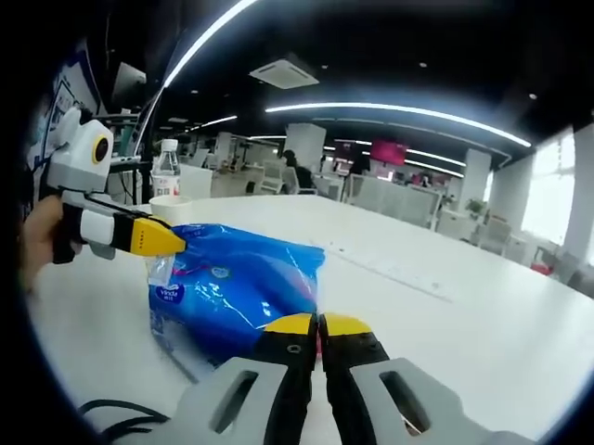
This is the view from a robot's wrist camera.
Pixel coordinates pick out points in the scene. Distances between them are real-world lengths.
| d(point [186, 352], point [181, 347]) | 0.007m |
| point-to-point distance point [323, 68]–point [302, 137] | 1.962m |
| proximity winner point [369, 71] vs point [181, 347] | point [181, 347] |
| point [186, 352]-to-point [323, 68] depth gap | 2.264m |
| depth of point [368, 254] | 0.416m |
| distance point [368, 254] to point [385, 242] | 0.131m |
